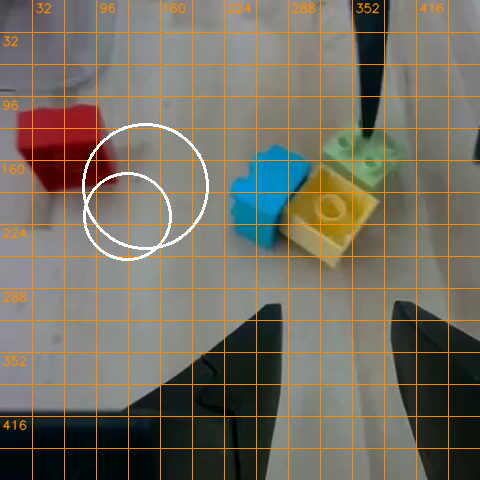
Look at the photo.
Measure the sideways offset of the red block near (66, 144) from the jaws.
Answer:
Left: 4.2 in.
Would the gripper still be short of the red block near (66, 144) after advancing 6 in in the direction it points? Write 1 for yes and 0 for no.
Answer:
0
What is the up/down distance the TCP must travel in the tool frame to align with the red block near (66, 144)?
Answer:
Up: 1.3 in.
